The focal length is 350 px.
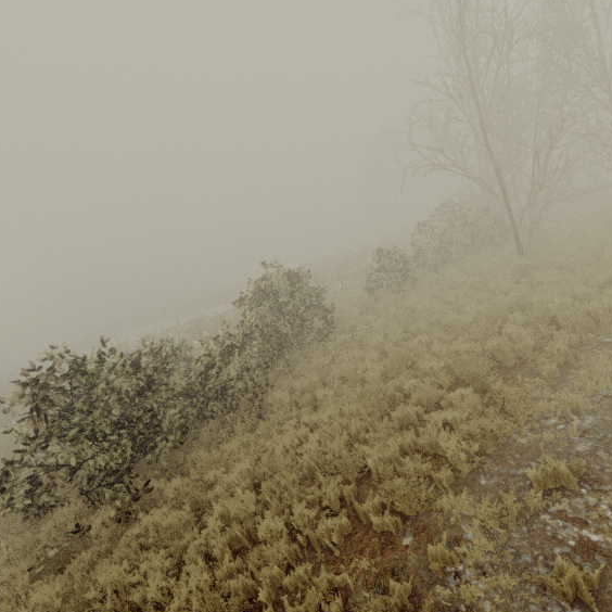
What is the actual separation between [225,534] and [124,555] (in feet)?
5.06

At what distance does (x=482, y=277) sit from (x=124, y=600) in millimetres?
13232

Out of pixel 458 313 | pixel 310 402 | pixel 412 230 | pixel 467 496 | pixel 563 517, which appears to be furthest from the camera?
pixel 412 230

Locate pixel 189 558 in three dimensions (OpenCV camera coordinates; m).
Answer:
(-1.90, 4.12, 5.65)

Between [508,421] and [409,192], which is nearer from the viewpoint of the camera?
[508,421]

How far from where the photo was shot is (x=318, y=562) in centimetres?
475

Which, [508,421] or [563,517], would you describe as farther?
[508,421]

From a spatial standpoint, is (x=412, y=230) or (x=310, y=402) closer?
(x=310, y=402)

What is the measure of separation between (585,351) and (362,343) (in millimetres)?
6002

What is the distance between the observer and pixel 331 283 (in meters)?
22.8

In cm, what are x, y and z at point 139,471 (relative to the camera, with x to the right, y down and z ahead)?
(-387, 385, 805)

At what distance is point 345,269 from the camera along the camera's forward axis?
23.1 m

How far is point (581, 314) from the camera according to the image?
25.5 feet

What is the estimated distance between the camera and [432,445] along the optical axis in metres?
5.93

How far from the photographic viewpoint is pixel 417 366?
8472 mm

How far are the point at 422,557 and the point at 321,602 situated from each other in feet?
4.46

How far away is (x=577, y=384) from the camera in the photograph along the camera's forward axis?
6287mm

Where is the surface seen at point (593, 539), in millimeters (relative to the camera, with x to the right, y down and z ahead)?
(3174, 2588, 3840)

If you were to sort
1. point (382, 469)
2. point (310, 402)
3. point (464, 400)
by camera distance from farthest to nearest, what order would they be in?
point (310, 402) > point (464, 400) > point (382, 469)

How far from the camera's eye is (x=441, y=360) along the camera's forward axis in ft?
27.1

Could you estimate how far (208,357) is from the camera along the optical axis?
916cm

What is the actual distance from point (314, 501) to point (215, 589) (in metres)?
1.82
